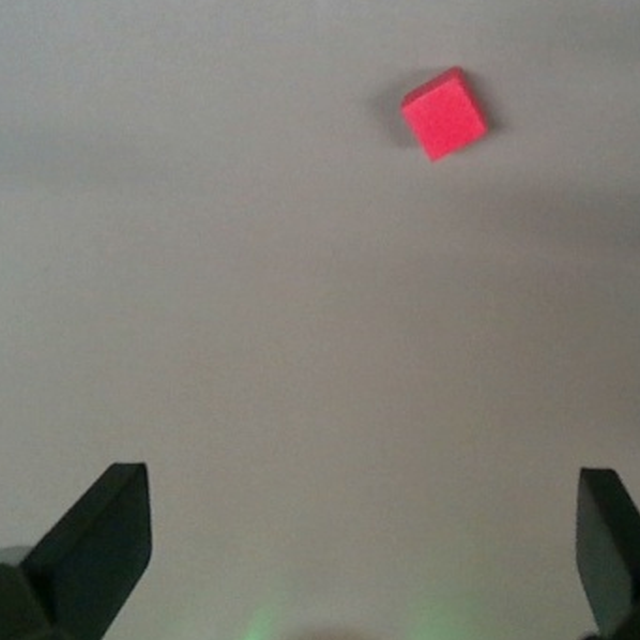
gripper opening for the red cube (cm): 4.1
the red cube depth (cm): 39.3
